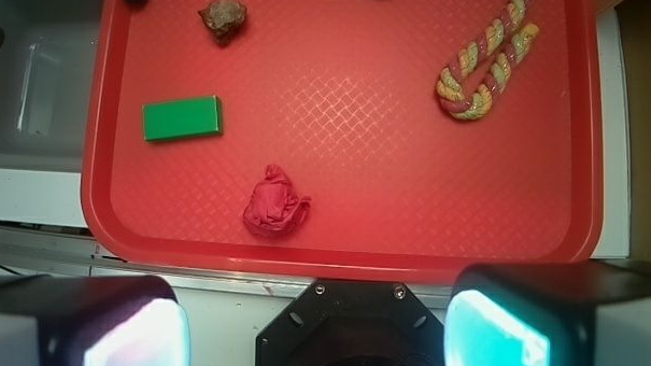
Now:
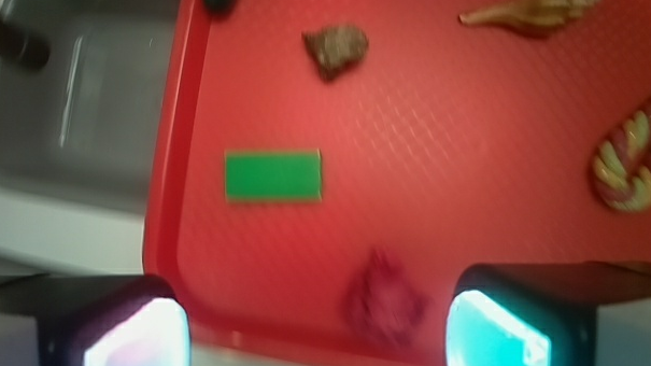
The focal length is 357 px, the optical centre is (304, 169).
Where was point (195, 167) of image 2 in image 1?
[122, 123]
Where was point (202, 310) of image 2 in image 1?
[131, 234]
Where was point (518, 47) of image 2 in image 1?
[367, 6]
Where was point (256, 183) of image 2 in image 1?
[170, 128]
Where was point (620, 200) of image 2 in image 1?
[461, 111]
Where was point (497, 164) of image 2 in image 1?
[359, 94]
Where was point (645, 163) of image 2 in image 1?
[483, 81]
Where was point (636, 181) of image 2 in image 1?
[475, 95]
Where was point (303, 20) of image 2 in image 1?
[202, 4]
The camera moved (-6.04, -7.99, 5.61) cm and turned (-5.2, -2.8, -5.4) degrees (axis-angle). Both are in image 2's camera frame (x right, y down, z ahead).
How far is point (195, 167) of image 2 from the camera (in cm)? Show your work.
In image 1: (122, 123)
Lens distortion: small
Corrected for the turn = (122, 123) rotated by (5.2, 2.8, 5.4) degrees = (147, 75)
Disparity in y = 75 − 167 = -92 px
Pixels from centre = 75 − 169 = -94 px
Depth = (focal length × move down − pixels from centre × move ahead) ÷ disparity = (357 × (-7.99) − (-94) × 5.61) ÷ (-92) = (-2852.43 − (-527.34)) ÷ (-92) = -2325.09 ÷ (-92) = 25.3 cm
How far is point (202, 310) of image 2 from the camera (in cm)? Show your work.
In image 1: (131, 234)
Lens distortion: small
Corrected for the turn = (131, 234) rotated by (5.2, 2.8, 5.4) degrees = (150, 185)
Disparity in y = 185 − 310 = -125 px
Pixels from centre = 185 − 169 = 16 px
Depth = (focal length × move down − pixels from centre × move ahead) ÷ disparity = (357 × (-7.99) − 16 × 5.61) ÷ (-125) = (-2852.43 − 89.76) ÷ (-125) = -2942.19 ÷ (-125) = 23.5 cm
